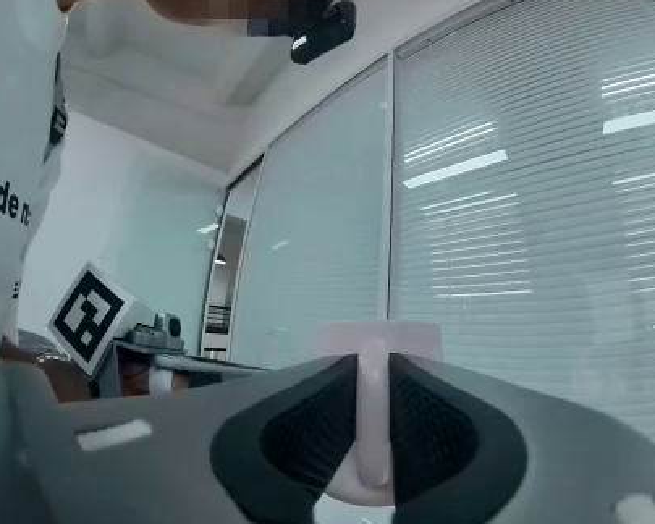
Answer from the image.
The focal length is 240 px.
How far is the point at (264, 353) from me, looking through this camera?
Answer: 1255 millimeters from the camera.
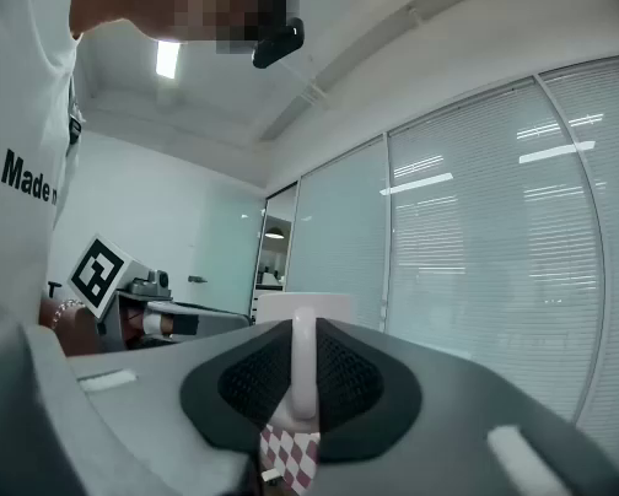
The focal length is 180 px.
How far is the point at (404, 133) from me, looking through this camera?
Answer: 1257 millimeters from the camera.
